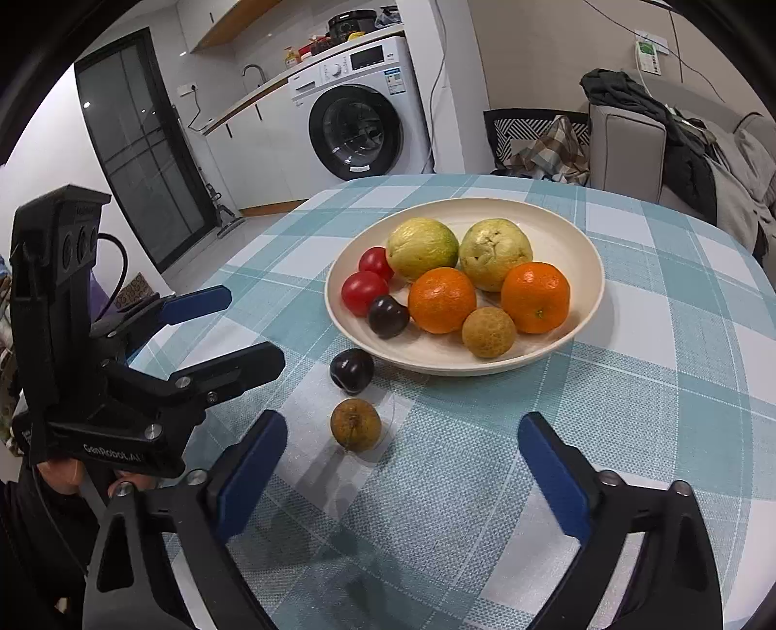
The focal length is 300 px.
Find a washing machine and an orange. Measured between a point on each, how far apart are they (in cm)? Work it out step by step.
Washing machine: at (359, 119), depth ≈ 119.9 cm
Orange: at (443, 298), depth ≈ 15.8 cm
Difference across the image ≈ 109.6 cm
Depth difference = 119.9 − 15.8 = 104.1 cm
Straight-line distance = √(difference across the image² + depth difference²) = √(109.6² + 104.1²) = 151.2 cm
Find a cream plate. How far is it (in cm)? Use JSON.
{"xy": [558, 244], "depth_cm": 20.7}
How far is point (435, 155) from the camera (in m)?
1.04
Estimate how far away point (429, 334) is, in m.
0.18
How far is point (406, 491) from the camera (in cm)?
12.6
